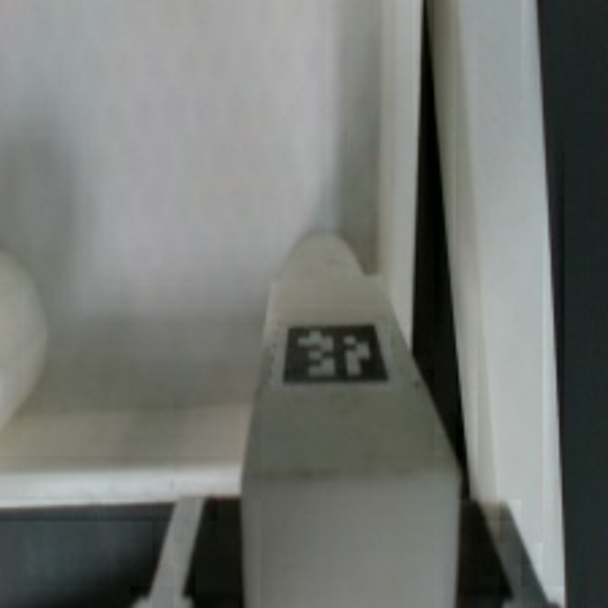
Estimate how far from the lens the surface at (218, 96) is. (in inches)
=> ~5.6 in
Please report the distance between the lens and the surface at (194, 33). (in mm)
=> ~139 mm
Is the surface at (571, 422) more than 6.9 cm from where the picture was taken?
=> yes
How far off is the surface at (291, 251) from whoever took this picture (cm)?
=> ~15.0 cm
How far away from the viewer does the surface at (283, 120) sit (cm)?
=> ~14.4 cm
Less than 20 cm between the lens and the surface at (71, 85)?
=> yes
